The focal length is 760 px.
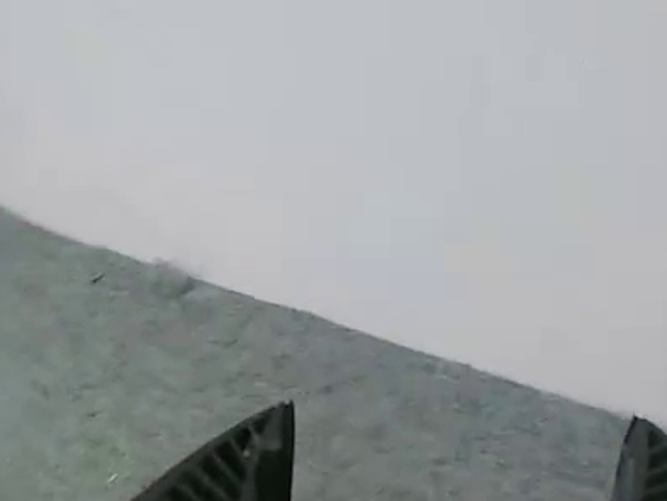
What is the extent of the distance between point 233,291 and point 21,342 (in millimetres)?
132

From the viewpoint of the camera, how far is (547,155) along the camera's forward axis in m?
0.359

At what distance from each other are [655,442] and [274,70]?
0.341 meters

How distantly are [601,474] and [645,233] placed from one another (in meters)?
0.117

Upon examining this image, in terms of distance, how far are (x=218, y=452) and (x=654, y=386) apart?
33.6cm

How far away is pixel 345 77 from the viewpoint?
0.395 meters

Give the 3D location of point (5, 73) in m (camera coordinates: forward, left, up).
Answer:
(0.529, 0.217, 0.117)

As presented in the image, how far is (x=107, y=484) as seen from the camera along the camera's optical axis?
390 millimetres

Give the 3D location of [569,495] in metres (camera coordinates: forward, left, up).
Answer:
(0.349, -0.110, -0.114)

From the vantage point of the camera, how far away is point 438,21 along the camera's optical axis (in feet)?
1.171

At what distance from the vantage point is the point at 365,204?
42.5 cm

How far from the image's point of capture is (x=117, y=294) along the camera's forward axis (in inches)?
20.19

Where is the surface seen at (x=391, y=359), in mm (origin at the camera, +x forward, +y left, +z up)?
(440, -33, -63)

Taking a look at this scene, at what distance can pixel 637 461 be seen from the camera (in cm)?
10.4

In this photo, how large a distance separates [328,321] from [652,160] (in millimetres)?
219

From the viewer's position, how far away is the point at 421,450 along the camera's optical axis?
1.265 ft

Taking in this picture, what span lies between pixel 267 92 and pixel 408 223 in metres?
0.105

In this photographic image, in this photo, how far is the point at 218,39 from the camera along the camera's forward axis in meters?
0.426
